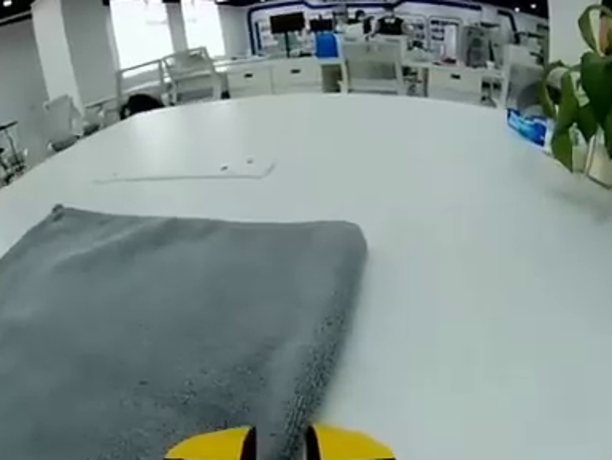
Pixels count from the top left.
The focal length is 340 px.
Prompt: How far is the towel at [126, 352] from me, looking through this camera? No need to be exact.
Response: approx. 17 cm

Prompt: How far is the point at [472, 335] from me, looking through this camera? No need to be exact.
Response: approx. 17 cm

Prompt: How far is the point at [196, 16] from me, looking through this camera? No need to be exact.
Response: approx. 551 cm

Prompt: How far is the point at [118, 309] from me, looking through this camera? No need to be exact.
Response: approx. 20 cm

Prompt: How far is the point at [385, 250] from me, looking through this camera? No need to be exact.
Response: approx. 24 cm

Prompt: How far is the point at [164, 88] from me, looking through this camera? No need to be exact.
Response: approx. 260 cm

